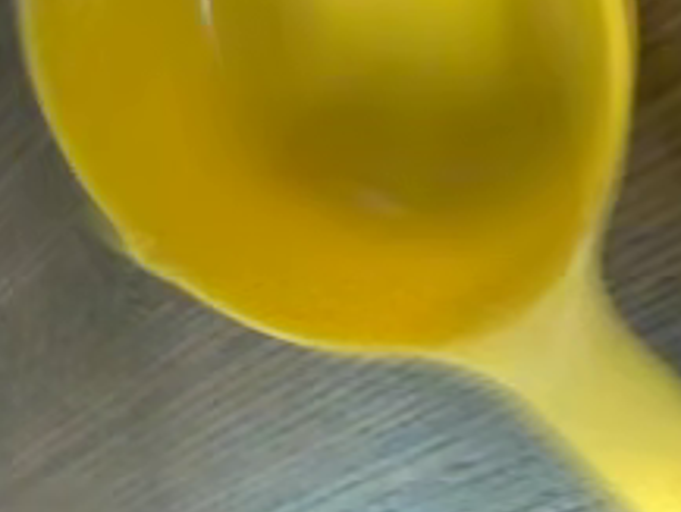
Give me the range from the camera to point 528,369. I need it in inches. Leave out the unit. 5.7
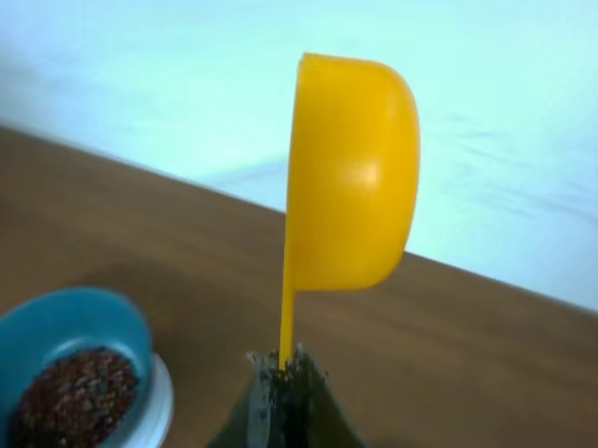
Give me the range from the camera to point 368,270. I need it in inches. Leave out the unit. 4.0
